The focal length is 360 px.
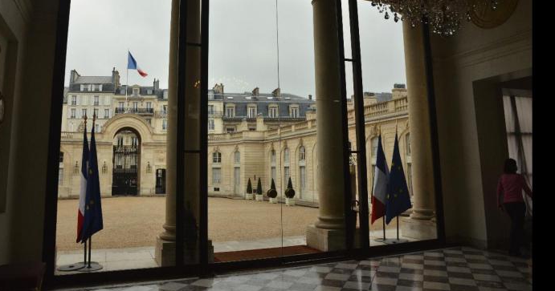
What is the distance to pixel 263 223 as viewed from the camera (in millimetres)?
6443

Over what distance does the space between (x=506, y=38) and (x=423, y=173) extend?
8.03ft

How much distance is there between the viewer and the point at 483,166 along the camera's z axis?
579 cm

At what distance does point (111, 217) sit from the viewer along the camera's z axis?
15.4ft

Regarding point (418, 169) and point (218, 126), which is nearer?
point (218, 126)

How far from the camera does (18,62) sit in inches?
151

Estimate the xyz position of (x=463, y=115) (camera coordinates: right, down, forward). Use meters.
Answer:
(3.16, -0.52, 6.08)

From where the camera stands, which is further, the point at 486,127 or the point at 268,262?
the point at 486,127

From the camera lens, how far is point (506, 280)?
13.2 feet

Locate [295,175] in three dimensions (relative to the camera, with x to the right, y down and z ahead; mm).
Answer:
(315, 523, 6113)

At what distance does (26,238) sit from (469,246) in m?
6.23

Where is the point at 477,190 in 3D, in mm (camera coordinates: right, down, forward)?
(3256, 733, 5816)

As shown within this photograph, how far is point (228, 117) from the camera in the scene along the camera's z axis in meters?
5.14

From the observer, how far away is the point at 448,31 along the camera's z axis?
3904mm

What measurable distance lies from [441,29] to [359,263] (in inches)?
124

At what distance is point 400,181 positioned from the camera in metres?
6.03

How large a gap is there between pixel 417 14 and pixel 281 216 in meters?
3.14

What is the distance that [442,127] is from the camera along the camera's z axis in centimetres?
622

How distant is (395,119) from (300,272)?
4296mm

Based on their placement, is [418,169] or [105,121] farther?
[418,169]

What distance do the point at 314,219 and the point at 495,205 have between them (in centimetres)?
295
